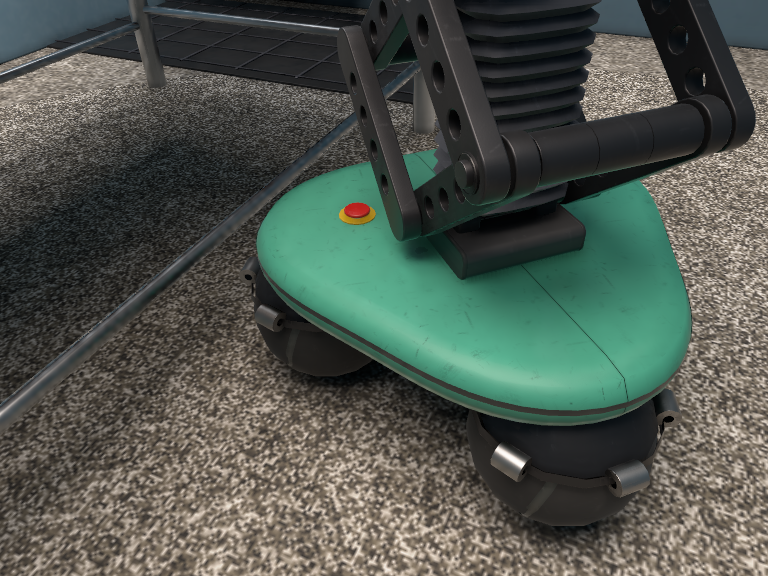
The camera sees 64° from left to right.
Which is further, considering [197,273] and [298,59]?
[298,59]

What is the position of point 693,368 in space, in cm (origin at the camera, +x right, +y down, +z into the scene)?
(46.4, 12.1, 92.6)

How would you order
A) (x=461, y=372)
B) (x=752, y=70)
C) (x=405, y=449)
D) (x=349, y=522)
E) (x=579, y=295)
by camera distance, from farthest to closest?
1. (x=752, y=70)
2. (x=405, y=449)
3. (x=349, y=522)
4. (x=579, y=295)
5. (x=461, y=372)

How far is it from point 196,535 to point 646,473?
50.6 cm

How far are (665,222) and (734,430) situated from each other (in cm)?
52.9

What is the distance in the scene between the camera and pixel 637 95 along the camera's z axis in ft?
5.80

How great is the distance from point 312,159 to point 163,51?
1.35 m

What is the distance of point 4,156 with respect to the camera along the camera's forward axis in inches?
60.32

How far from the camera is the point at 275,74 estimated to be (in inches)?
75.93

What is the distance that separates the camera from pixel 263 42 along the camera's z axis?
2.19 meters

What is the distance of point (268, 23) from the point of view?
5.286 feet

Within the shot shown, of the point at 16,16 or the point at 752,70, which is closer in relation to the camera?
the point at 752,70

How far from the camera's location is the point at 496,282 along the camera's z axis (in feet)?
2.22

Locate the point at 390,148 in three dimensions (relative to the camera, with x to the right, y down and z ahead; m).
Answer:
(0.007, -0.152, 0.671)

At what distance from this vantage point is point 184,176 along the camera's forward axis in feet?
4.70

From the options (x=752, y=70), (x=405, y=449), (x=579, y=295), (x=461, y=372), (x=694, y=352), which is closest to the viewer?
(x=461, y=372)

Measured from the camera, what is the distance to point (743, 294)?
41.74 inches

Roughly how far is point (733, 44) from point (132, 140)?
193.6 centimetres

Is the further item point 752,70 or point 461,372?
point 752,70

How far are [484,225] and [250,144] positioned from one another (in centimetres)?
101.3

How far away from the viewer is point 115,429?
2.807 ft

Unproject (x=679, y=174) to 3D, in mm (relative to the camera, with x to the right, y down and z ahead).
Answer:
(669, -257, 1397)

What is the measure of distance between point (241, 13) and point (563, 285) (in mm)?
2266
